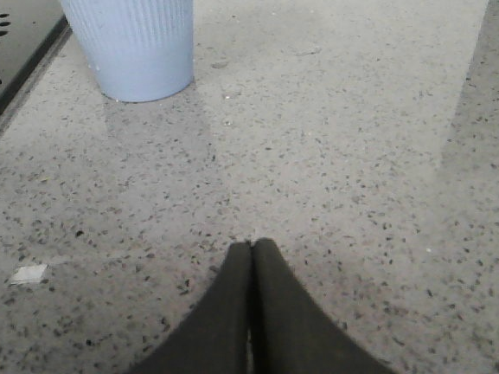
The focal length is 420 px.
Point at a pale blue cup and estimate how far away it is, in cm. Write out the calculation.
Position in the image: (123, 24)
Endpoints: (72, 30), (193, 30)
Size in pixels = 193 - 72 = 121 px
Physical size: about 6.2 cm
Depth = focal length * physical size / size in pixels = 420 * 6.2 / 121 = 21.5 cm
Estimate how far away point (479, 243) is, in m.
0.153
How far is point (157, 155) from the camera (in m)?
0.201
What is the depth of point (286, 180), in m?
0.184
